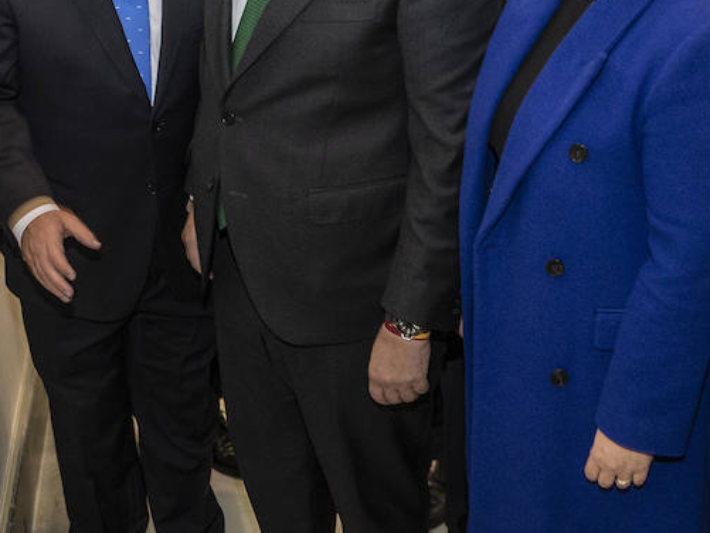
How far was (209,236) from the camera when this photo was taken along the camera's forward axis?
287 centimetres

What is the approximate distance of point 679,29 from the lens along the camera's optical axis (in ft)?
6.96

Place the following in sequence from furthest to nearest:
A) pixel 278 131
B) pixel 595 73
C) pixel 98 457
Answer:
pixel 98 457 > pixel 278 131 > pixel 595 73

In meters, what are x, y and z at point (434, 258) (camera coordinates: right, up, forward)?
(0.16, 0.02, 2.59)

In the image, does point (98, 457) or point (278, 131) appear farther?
point (98, 457)

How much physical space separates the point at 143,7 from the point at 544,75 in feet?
3.51

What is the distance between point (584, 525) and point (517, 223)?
62cm

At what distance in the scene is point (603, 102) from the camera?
2.21 metres

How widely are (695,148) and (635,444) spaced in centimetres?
55

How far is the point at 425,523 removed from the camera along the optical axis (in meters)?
3.08

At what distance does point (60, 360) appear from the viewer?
314cm

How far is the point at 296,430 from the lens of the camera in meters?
3.02

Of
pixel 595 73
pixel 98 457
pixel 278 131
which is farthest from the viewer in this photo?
pixel 98 457

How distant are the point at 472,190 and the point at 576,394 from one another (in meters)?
0.44

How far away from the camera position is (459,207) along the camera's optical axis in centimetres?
256

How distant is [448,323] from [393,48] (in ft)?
1.98

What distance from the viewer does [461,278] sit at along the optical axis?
8.63ft

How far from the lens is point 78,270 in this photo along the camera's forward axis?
302cm

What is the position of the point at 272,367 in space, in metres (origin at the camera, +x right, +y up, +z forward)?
(-0.19, -0.23, 2.94)

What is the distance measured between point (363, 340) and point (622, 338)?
671mm

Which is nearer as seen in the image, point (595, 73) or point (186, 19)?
point (595, 73)

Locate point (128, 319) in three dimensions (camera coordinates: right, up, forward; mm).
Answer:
(-574, -131, 3197)
